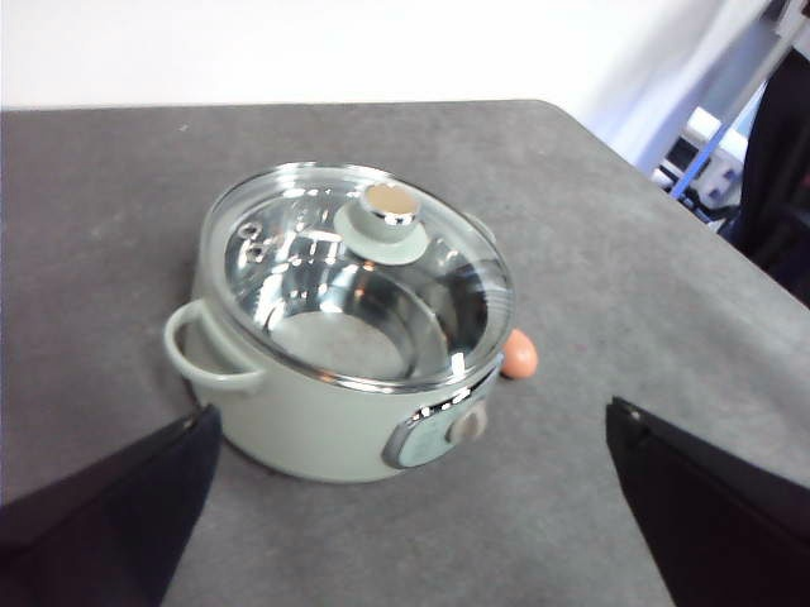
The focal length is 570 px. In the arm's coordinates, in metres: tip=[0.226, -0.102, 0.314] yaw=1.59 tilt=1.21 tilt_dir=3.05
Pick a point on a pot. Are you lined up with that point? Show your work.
Pot: at (305, 419)
Spot straight below the gripper: below the image
Error right in the image ≈ -0.013 m
Error up in the image ≈ 0.144 m
Image right, in the arm's axes = (cos(yaw), sin(yaw)) = (cos(1.59), sin(1.59)) = (-0.019, 1.000)
Image up, in the arm's axes = (-sin(yaw), cos(yaw)) = (-1.000, -0.019)
Move = error right · image right + error up · image up = -0.013 · (-0.019, 1.000) + 0.144 · (-1.000, -0.019) = (-0.144, -0.016) m
Goal = tip + move = (0.226, -0.102) + (-0.144, -0.016) = (0.082, -0.118) m
Length of the move = √((-0.144)² + (-0.016)²) = 0.145 m
Lined up (within 0.02 m)? 0.145 ≥ 0.02, so no
